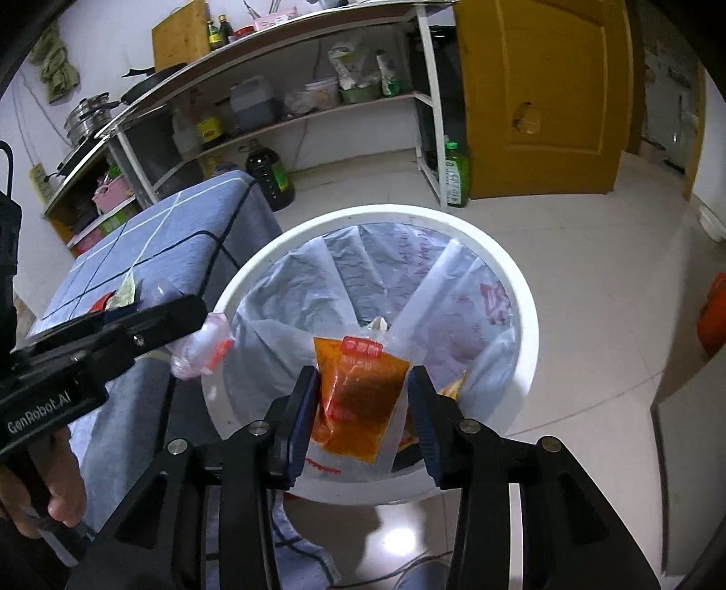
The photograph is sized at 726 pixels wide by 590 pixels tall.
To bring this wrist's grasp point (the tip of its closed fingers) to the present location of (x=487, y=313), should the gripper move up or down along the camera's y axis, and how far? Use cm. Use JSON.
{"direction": "up", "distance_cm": 3.0}

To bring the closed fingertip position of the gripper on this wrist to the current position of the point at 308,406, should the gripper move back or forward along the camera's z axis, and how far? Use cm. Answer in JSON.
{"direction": "back", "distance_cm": 3.4}

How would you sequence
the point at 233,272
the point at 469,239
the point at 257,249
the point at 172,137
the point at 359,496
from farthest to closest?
the point at 172,137
the point at 257,249
the point at 233,272
the point at 469,239
the point at 359,496

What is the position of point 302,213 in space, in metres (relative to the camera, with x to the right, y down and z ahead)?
(-0.242, -0.377, 1.089)

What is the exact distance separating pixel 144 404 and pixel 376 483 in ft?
0.53

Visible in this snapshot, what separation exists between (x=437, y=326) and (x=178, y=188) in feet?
3.85

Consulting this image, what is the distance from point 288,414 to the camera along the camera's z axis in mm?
85

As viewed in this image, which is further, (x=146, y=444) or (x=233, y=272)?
(x=233, y=272)

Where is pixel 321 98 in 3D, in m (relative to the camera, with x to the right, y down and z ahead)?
(-0.147, -0.743, 0.800)

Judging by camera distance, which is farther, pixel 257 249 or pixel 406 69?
pixel 406 69

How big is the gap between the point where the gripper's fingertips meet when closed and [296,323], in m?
0.18

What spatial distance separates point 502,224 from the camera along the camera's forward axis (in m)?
0.82

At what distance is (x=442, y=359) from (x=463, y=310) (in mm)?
74

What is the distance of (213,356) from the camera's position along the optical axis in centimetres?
13.3

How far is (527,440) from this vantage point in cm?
41.7

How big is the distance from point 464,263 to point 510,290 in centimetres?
5.7

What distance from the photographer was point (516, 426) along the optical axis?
44.3 centimetres

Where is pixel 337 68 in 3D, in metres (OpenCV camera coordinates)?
(-0.081, -0.799, 0.689)

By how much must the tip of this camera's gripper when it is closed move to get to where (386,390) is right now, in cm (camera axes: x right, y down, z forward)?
(0.9, 0.0, -1.3)

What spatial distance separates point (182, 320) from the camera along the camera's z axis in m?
0.11

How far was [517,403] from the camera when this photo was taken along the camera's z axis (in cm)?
12.2

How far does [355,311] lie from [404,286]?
0.236 feet

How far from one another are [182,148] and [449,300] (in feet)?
3.98

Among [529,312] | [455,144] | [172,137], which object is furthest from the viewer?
[172,137]

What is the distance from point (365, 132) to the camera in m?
1.06

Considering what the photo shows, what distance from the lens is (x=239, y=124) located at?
0.85 metres

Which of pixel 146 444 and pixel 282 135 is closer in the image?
pixel 146 444
